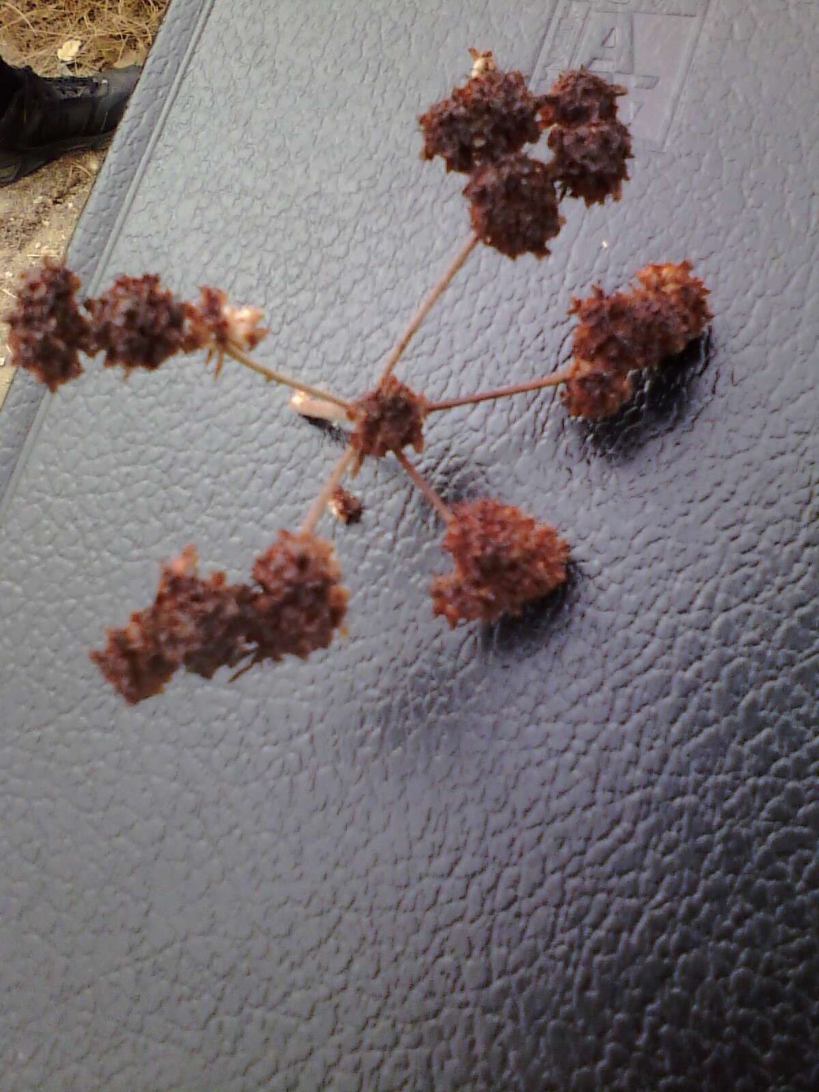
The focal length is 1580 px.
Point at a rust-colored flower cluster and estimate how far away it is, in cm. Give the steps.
Pixel: (228, 618)
Edge pixels: (97, 664), (340, 577)
Span in the image = √((340 - 97)² + (664 - 577)²) = 258 px
Physical span ≈ 2.5 cm
Distance from the camera = focal length · physical span / span in the image = 1580 · 2.5 / 258 = 15.3 cm
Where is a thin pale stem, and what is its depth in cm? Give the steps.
Pixel: (428, 306)
Edge pixels: (379, 385), (475, 235)
Span in the image = √((475 - 379)² + (385 - 235)²) = 178 px
Physical span ≈ 1.9 cm
Distance from the camera = focal length · physical span / span in the image = 1580 · 1.9 / 178 = 16.9 cm
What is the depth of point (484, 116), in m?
0.160
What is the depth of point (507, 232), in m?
0.159
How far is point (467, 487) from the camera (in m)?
0.190
